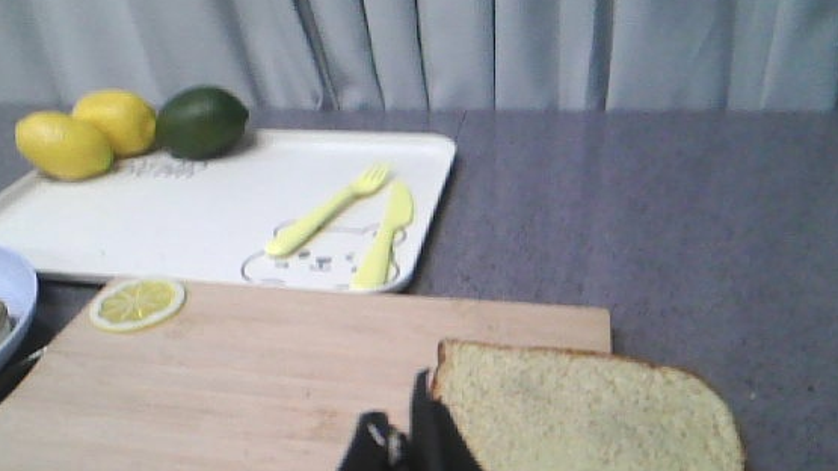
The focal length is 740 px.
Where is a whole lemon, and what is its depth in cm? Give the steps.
Position in the image: (67, 147)
Opposite edges: (51, 176), (74, 120)
Size in the image = sqrt((74 - 51)**2 + (176 - 120)**2) = 61 px
True size ~ 5.4 cm
Depth = focal length * true size / size in the image = 740 * 5.4 / 61 = 65.5 cm
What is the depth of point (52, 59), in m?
0.864
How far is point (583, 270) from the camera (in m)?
0.506
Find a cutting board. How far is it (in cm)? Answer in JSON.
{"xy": [157, 459], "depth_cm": 36.8}
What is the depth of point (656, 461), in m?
0.322
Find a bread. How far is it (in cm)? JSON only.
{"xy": [613, 452], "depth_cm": 32.7}
